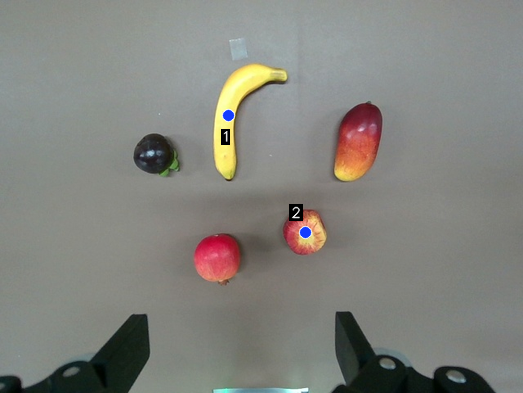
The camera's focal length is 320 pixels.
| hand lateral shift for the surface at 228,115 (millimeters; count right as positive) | -44 |
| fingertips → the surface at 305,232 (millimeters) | 337 |
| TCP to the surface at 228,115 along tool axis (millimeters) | 329 |
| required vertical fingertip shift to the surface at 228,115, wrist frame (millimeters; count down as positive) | -161 |
